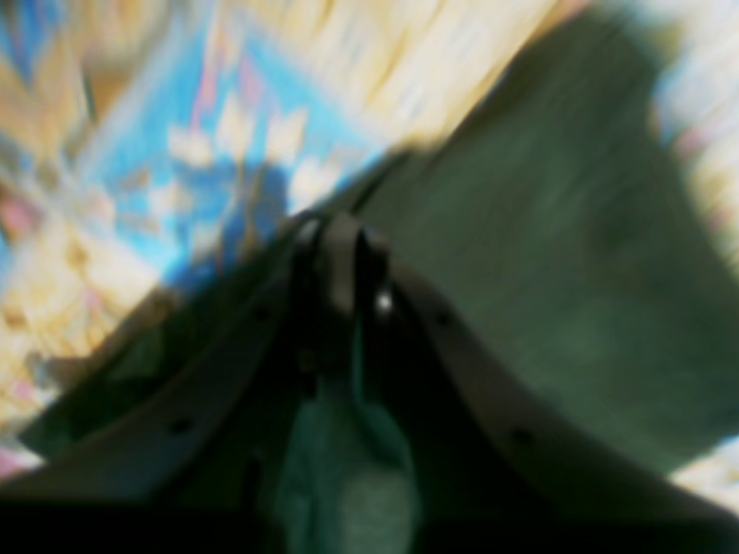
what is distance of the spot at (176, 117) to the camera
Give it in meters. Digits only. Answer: 0.141
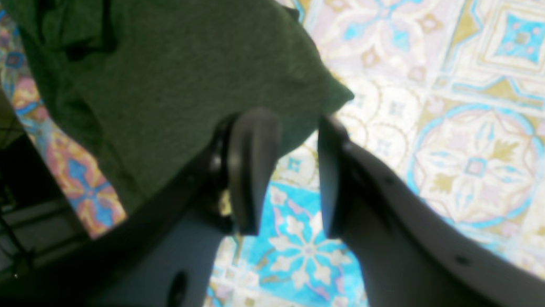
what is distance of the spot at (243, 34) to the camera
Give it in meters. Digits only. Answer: 0.184
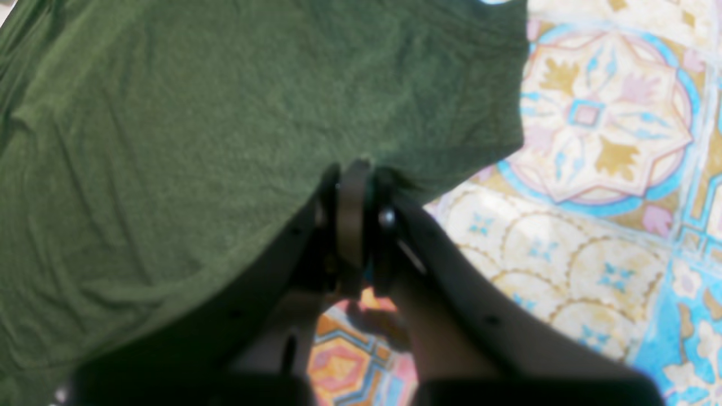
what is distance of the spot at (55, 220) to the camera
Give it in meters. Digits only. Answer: 0.254
